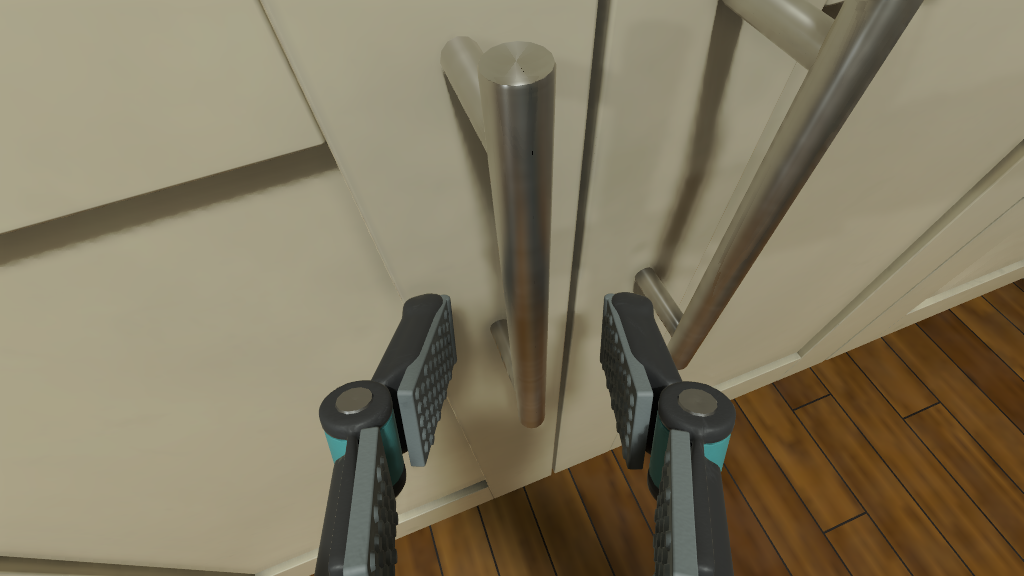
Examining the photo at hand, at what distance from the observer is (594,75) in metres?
0.132

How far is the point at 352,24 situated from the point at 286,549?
459mm

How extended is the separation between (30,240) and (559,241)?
0.490 ft

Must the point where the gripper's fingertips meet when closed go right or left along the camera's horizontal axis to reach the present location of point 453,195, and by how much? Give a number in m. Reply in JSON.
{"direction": "left", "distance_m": 0.022}

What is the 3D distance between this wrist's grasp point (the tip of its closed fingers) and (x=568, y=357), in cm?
14.9

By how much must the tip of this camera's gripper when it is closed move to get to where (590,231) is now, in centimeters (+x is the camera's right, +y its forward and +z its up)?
(2.6, 4.8, 4.0)

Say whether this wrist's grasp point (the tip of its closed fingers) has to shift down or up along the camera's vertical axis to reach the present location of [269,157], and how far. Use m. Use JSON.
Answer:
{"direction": "up", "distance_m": 0.049}

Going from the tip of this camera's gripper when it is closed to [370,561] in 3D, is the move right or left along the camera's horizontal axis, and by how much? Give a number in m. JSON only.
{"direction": "left", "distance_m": 0.026}

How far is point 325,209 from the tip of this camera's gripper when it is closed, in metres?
0.072

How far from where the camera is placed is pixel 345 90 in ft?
0.344

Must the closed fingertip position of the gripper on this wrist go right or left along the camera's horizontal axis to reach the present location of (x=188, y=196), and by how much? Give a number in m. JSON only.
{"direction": "left", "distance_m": 0.086}

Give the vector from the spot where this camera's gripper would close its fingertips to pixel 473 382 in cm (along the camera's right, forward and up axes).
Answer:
(-2.5, 12.1, -3.2)

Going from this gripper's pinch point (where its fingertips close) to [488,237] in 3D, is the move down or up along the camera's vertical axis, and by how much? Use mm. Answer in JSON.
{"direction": "up", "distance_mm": 36}

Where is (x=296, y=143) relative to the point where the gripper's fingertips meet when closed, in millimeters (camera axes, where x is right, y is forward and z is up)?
(-54, -24, 52)

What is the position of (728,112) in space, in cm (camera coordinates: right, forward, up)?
(7.1, 15.7, 5.8)

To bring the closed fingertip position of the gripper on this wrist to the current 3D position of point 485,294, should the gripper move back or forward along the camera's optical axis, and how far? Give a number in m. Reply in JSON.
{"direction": "forward", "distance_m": 0.056}

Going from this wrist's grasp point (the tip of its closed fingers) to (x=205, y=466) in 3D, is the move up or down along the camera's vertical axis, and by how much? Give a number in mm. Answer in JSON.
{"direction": "down", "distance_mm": 71}

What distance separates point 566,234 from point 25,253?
0.153 metres

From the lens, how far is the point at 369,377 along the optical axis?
0.227 m

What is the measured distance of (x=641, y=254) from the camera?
0.694ft
